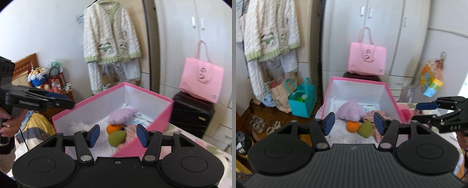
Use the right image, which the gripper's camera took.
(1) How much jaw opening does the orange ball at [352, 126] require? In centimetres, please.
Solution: around 4.0 cm
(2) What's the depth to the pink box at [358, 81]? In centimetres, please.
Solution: around 38.9 cm
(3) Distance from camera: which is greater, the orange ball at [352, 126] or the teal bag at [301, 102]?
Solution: the teal bag
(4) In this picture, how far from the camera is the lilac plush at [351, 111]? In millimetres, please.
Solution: around 308 mm
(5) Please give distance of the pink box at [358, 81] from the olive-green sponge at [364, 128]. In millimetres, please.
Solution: around 170 mm
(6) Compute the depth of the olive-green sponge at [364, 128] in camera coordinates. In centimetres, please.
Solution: around 30.2 cm
